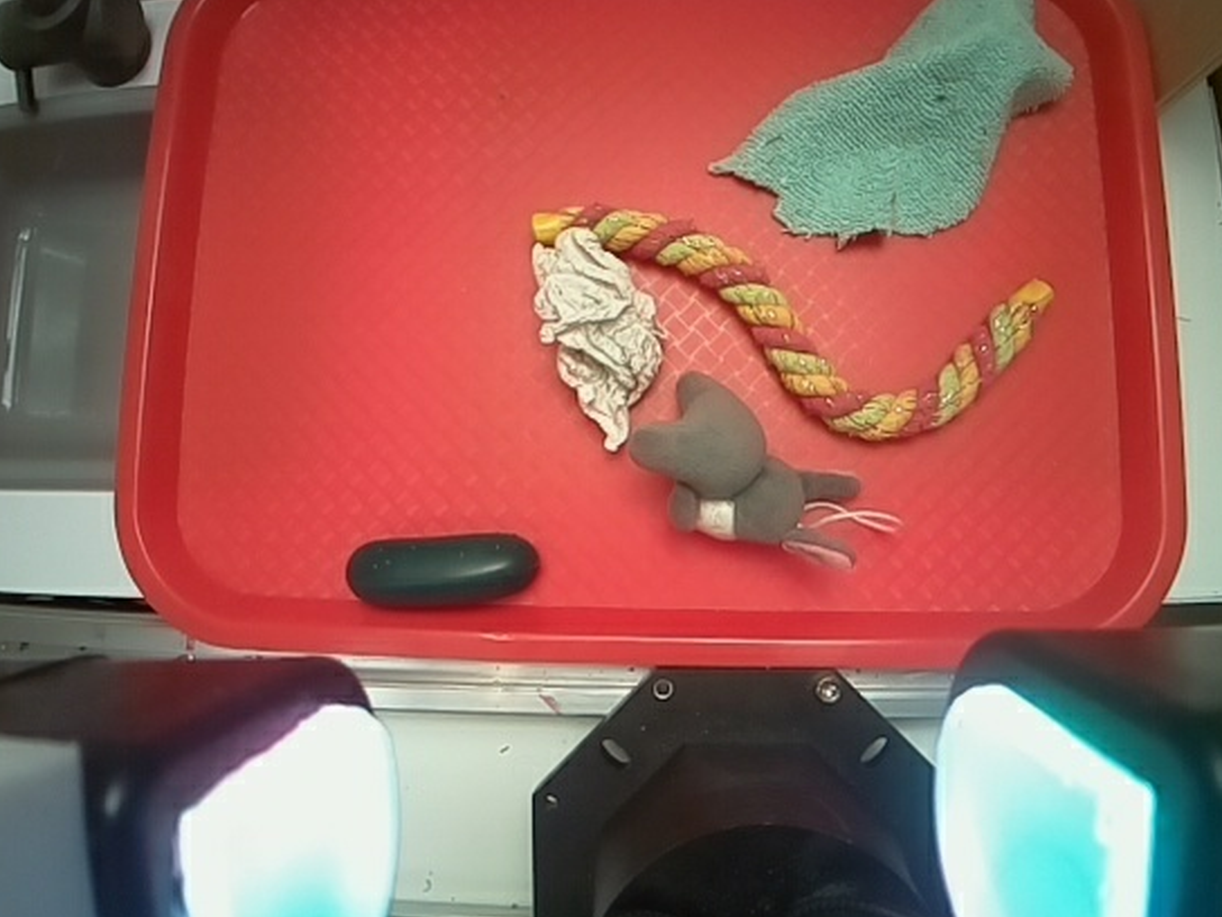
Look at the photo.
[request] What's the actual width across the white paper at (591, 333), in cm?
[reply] Approximately 4 cm.
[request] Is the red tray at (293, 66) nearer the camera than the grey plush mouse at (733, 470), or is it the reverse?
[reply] The grey plush mouse is in front.
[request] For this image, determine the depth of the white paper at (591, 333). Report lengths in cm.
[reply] About 26 cm from the camera.
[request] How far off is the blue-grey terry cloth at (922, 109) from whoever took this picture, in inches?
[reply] 11 in from the camera.
